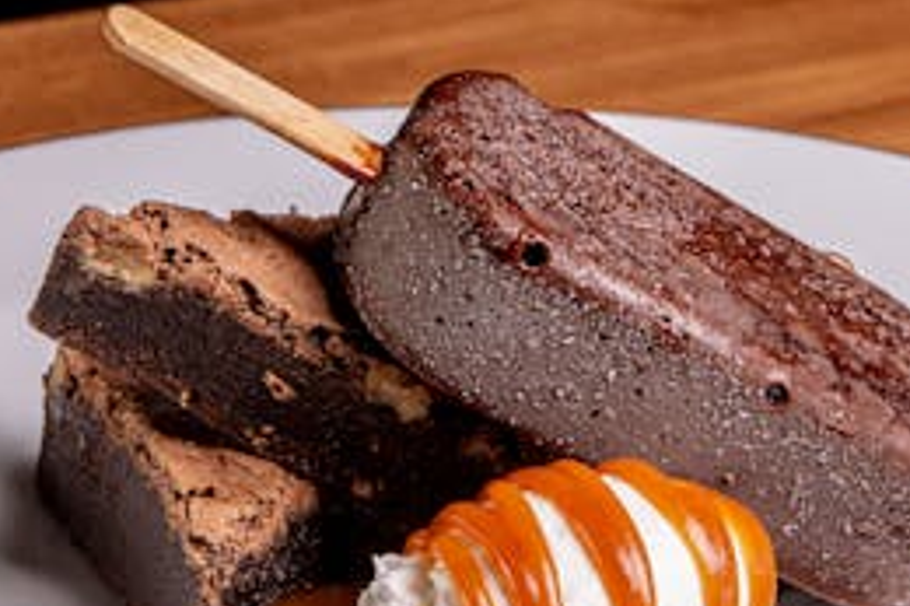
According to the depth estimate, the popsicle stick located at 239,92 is 20.0 in from the camera.
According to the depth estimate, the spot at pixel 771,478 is 19.2 in from the camera.
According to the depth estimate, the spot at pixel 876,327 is 19.7 in from the camera.
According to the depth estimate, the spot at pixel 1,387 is 21.7 in from the camera.
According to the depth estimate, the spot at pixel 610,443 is 19.2 in from the camera.
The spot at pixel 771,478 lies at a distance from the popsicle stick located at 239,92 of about 3.4 in.
